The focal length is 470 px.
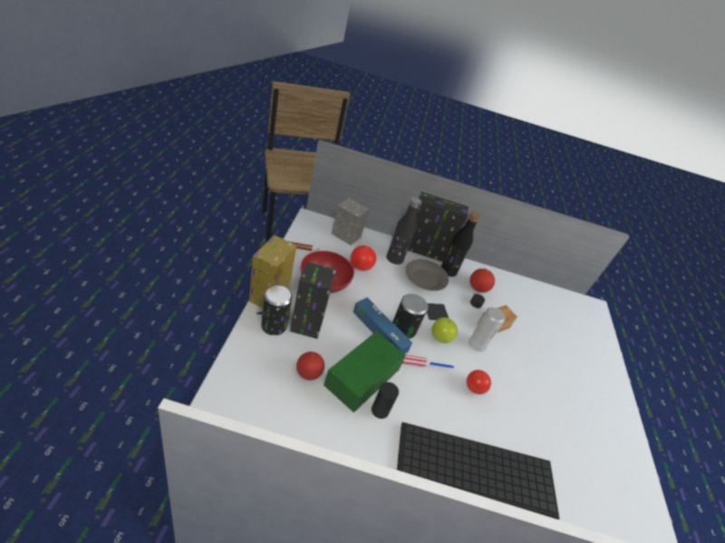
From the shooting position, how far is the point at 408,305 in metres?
1.21

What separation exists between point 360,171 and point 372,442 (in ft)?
3.15

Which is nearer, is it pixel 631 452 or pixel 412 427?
pixel 412 427

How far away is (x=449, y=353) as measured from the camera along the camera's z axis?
4.166 ft

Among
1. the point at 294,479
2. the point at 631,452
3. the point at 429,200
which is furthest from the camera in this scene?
the point at 429,200

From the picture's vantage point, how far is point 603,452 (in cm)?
114.6

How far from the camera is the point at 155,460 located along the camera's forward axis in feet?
5.78

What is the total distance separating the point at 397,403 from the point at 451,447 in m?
0.16

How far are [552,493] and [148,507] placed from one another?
4.495 feet

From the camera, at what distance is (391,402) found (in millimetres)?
1028

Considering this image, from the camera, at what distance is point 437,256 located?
154.9cm

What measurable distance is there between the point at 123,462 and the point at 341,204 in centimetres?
126.0

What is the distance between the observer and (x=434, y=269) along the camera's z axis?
150.5cm

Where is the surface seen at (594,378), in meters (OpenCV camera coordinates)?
(0.657, 0.305, 1.321)

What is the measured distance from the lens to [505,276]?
5.180ft

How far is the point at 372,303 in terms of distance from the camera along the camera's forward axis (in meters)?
1.28

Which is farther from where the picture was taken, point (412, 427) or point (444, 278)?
point (444, 278)

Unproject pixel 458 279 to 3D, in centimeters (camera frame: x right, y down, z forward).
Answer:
(31.0, 2.5, 151.2)

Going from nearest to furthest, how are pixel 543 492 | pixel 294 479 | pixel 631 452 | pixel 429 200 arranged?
pixel 294 479 → pixel 543 492 → pixel 631 452 → pixel 429 200

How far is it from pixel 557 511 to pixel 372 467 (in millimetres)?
452

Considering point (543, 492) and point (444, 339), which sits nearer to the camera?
point (543, 492)

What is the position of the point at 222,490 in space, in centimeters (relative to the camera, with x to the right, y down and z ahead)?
(-30.5, 47.7, 101.4)

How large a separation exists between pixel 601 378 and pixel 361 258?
769 mm
